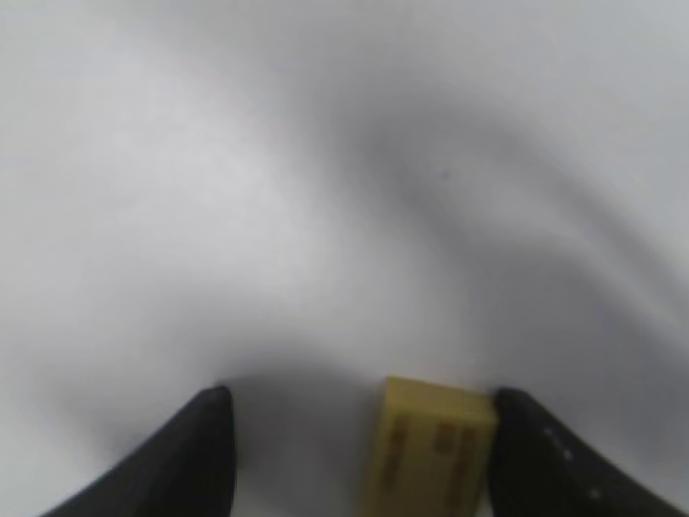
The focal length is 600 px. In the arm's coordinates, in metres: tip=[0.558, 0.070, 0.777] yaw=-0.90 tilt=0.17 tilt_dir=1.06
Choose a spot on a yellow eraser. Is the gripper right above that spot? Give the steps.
Yellow eraser: at (429, 488)
Where the gripper would land: (361, 442)
Offset right in the image ≈ 0.014 m
Offset up in the image ≈ -0.005 m
Image right, in the arm's axes = (cos(yaw), sin(yaw)) = (cos(-0.90), sin(-0.90)) = (0.622, -0.783)
Image up, in the arm's axes = (-sin(yaw), cos(yaw)) = (0.783, 0.622)
Move = offset right * image right + offset up * image up = 0.014 * (0.622, -0.783) + (-0.005) * (0.783, 0.622) = (0.005, -0.014) m
Goal = tip + move = (0.558, 0.070) + (0.005, -0.014) = (0.563, 0.056) m
Distance to move = sqrt(0.005^2 + (-0.014)^2) = 0.015 m
Lined up (within 0.02 m)? 0.015 < 0.02, so yes
